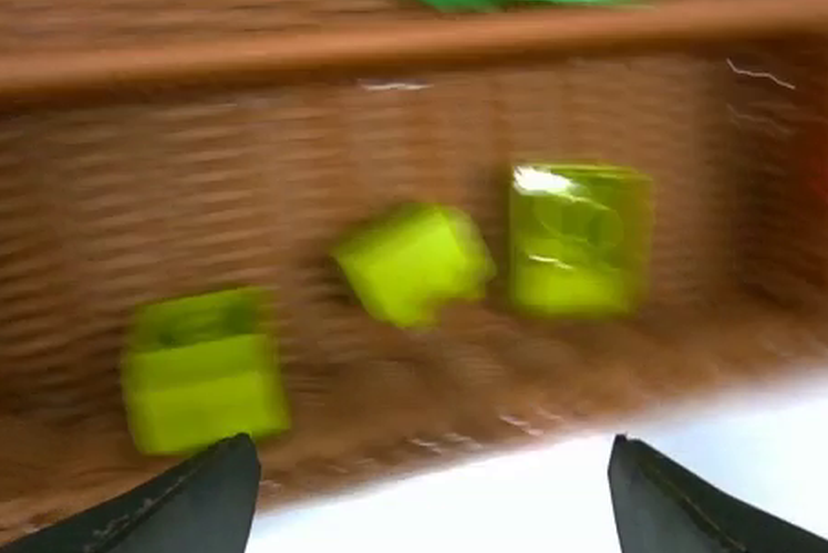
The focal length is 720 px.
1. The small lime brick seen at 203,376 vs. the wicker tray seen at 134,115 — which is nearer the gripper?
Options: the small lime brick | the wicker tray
the small lime brick
